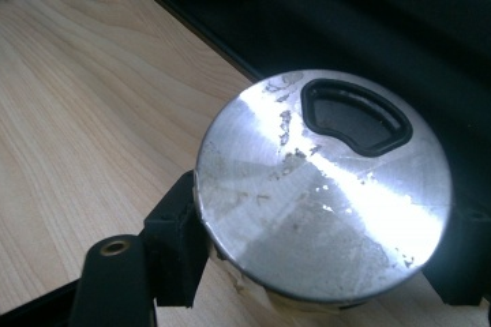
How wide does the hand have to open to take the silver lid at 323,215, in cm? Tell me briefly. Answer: A gripper closing on the silver lid at 323,215 needs an opening of about 6.1 cm.
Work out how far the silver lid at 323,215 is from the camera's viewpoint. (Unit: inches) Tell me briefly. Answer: The distance from the camera to the silver lid at 323,215 is 2.7 in.
